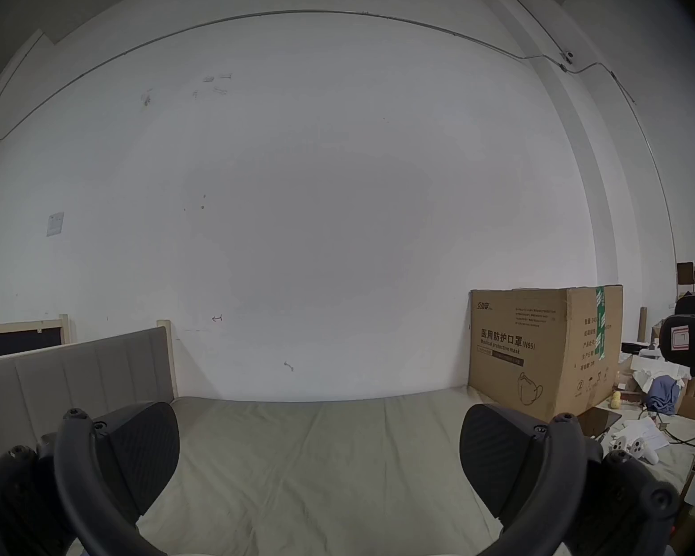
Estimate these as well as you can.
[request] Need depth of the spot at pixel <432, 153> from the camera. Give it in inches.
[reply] Maybe 49.3 in.
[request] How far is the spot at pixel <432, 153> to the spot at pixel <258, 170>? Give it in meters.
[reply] Best guess: 0.931 m.
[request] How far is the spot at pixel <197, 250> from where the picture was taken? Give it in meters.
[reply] Around 1.077 m.
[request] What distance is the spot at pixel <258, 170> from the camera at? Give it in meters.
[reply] Looks like 1.138 m.
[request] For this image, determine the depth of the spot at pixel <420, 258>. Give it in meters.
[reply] It's 1.211 m away.
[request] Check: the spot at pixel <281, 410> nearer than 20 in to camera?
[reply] No.
